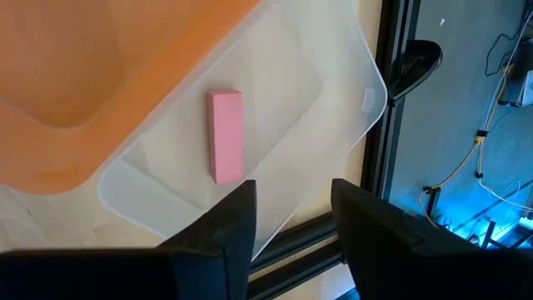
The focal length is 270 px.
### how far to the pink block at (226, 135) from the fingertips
~11.9 cm

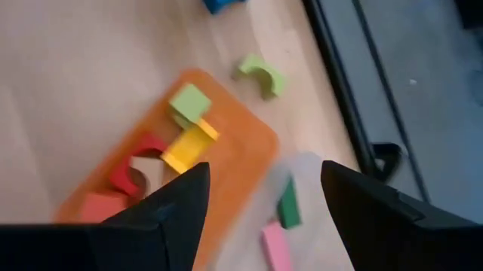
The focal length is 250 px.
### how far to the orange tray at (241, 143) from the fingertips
~21.1 cm

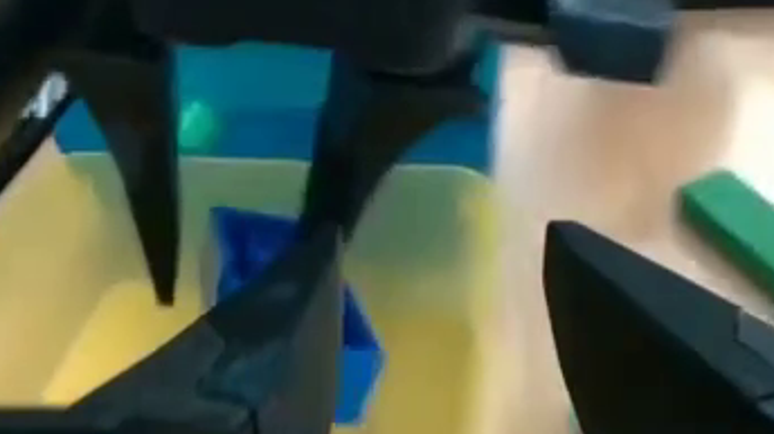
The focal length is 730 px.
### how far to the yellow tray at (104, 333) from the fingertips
~24.2 cm

